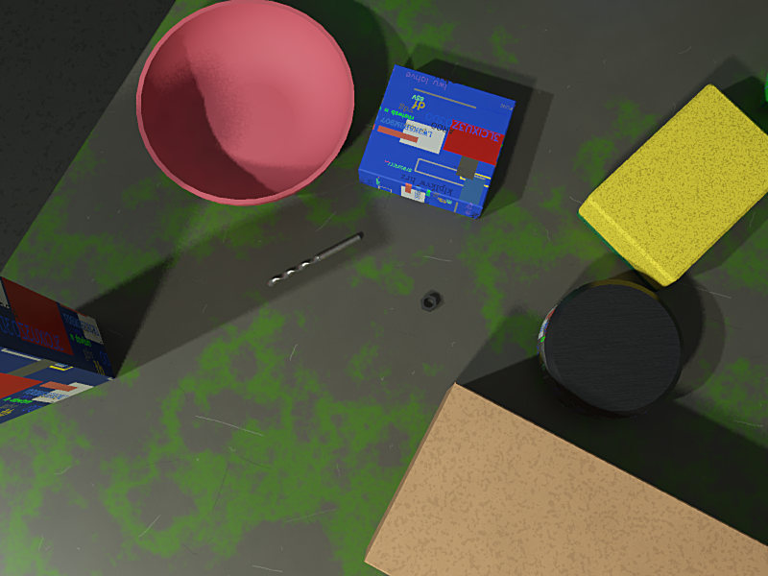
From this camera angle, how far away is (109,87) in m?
1.418

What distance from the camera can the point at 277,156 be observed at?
57.6 cm

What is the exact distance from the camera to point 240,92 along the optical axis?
58.5 centimetres

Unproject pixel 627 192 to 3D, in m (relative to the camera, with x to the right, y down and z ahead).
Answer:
(0.151, -0.059, 0.536)

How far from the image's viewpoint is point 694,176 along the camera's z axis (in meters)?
0.538

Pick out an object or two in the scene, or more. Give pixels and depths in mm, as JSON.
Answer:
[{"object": "box", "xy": [436, 141], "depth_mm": 552}, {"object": "bowl", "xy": [245, 102], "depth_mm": 583}]

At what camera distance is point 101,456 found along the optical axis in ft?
1.782

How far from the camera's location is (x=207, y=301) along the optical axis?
0.562 m

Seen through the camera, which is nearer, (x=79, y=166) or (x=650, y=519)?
(x=650, y=519)

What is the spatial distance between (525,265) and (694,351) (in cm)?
12.1

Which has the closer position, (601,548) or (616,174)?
(601,548)

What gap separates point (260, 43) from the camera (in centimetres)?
58.1

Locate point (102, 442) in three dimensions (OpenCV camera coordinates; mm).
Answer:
(-178, 97, 545)

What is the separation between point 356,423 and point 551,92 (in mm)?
259

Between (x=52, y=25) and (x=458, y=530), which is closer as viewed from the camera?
(x=458, y=530)

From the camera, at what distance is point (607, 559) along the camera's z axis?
0.463 meters

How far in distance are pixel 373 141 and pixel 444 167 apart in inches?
1.89

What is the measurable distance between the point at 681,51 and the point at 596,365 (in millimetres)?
235
